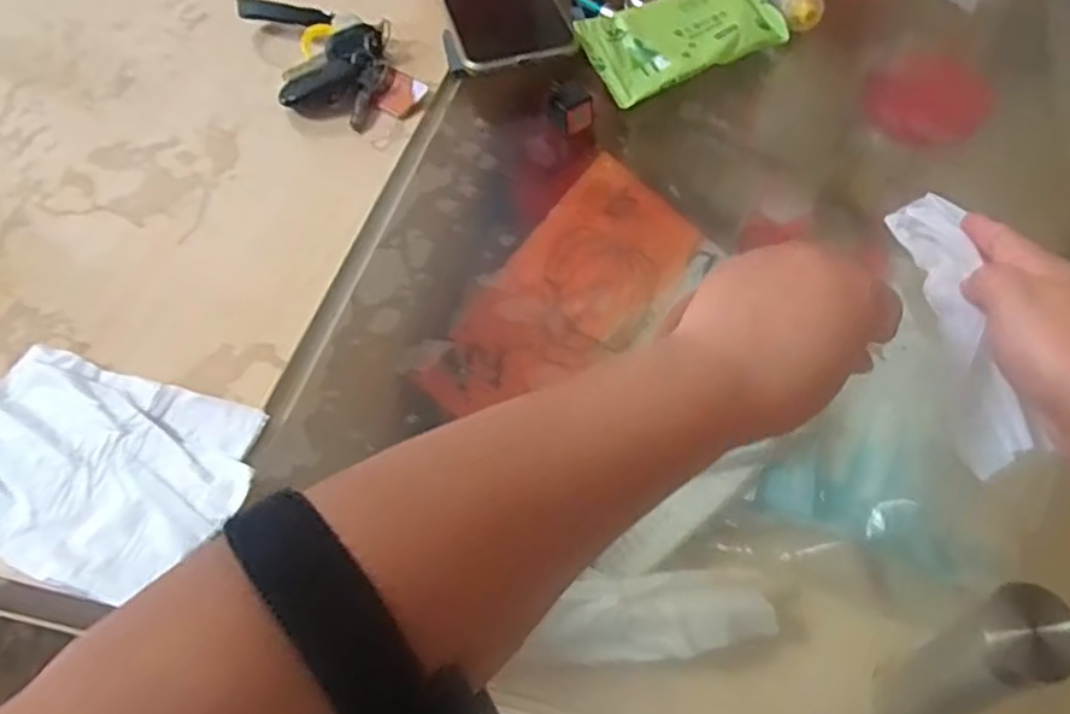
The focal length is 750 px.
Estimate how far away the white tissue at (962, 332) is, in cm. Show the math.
Opposite edges: (916, 199), (1007, 467)
Physical span: about 13.6 cm
Span in the image = sqrt((1007 - 916)^2 + (467 - 199)^2) = 283 px
Depth = focal length * physical span / span in the image = 750 * 13.6 / 283 = 36.0 cm
